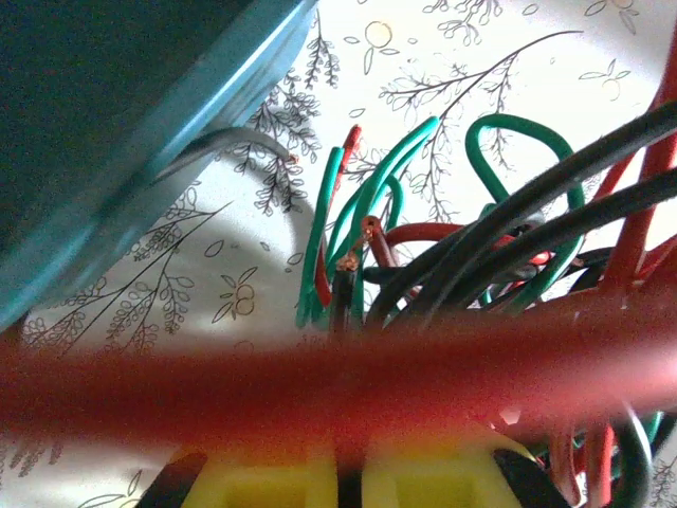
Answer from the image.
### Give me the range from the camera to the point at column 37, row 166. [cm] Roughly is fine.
Depth: 11 cm.

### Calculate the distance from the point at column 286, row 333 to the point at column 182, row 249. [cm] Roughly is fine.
roughly 4 cm

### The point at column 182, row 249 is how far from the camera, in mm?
The depth is 117 mm.

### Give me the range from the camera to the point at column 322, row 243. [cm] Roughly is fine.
The camera is 12 cm from the point at column 322, row 243.

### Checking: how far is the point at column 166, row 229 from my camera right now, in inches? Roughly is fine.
The point at column 166, row 229 sits about 5 in away.

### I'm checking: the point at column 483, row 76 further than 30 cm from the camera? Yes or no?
No

